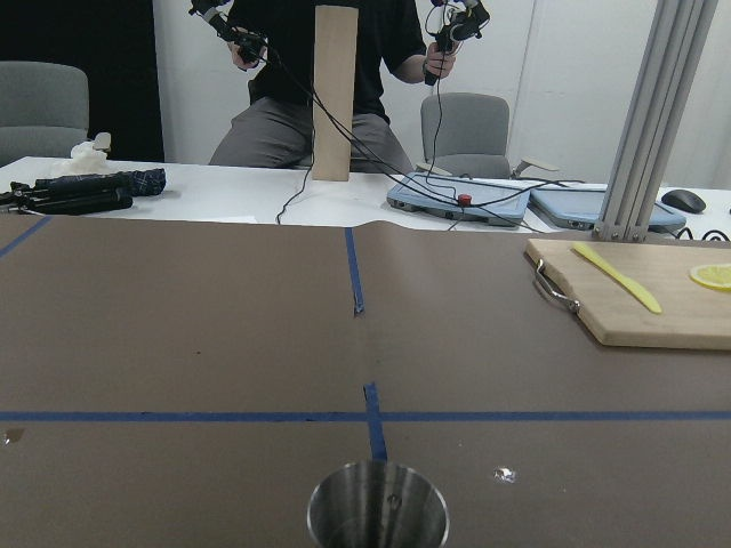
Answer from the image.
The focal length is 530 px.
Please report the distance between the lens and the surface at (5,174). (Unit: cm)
119.3 cm
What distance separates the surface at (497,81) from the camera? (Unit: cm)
253.4 cm
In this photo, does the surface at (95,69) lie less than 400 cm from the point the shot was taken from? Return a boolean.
true
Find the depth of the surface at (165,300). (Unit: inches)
21.0 in
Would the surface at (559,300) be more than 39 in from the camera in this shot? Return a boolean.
false
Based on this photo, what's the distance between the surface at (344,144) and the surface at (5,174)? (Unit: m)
0.774 m
